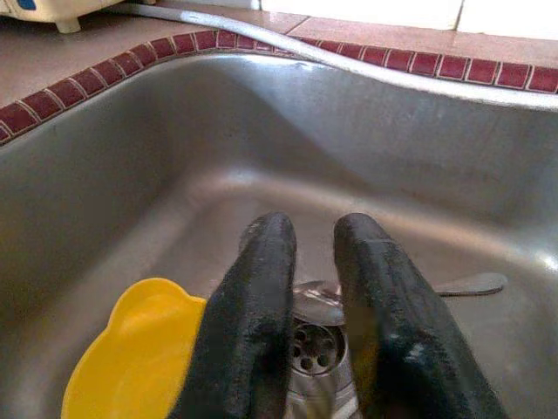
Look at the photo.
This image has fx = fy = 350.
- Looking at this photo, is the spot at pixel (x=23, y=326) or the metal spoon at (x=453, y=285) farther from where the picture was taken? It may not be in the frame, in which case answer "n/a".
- The metal spoon at (x=453, y=285)
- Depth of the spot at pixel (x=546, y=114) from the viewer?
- 225 millimetres
